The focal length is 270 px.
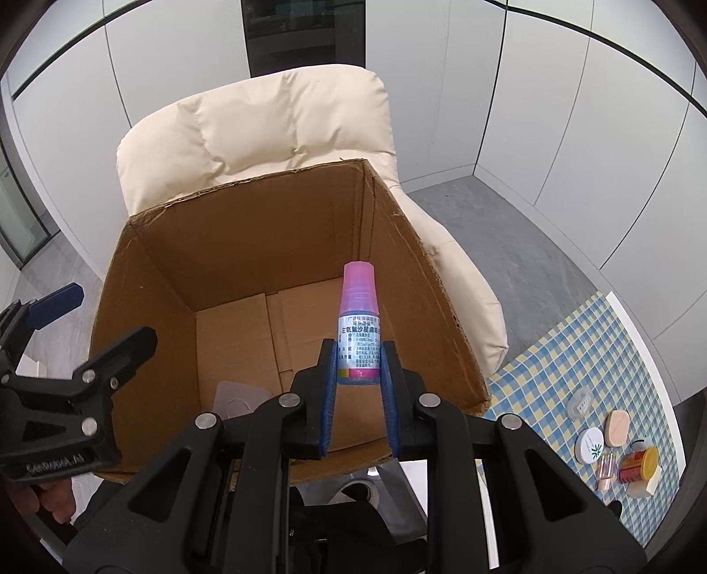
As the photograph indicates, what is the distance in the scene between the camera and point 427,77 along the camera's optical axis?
818 millimetres

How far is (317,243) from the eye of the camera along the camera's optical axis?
0.367 m

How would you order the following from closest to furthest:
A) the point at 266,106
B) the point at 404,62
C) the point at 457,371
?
the point at 457,371 < the point at 266,106 < the point at 404,62

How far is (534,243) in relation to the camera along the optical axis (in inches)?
42.53

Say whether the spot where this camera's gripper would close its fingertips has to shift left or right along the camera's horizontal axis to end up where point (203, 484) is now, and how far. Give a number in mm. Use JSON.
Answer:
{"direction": "left", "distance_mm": 37}

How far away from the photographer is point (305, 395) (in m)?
0.083

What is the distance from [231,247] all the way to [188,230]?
6.1cm

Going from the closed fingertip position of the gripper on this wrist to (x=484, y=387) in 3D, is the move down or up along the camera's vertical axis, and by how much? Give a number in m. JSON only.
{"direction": "down", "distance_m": 0.032}

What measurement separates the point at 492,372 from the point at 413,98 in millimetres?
1006

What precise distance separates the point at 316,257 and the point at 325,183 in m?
0.124

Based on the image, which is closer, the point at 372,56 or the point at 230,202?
the point at 230,202

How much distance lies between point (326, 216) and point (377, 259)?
84 millimetres

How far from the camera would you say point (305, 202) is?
30.4 centimetres

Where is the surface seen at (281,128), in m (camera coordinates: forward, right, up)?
(0.412, -0.127, 0.262)

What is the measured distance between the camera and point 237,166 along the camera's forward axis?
0.423 m

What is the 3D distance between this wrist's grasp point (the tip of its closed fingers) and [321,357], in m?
0.030

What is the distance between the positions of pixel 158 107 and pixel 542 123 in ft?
4.722

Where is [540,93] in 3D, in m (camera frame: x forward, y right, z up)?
(0.771, 0.814, 0.809)

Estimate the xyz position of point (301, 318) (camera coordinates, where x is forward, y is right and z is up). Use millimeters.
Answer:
(401, -81, -60)

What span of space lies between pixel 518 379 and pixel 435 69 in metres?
1.081

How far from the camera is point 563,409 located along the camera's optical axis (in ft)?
0.871

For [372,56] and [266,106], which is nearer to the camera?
[266,106]

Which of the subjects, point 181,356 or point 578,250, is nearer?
point 181,356

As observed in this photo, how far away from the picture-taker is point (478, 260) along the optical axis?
1023 mm

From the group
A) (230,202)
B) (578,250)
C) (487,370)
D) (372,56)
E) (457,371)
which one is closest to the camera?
(457,371)

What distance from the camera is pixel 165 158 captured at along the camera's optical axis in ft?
1.111

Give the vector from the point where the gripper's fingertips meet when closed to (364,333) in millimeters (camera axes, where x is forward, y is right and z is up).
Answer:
(-15, 3, 13)
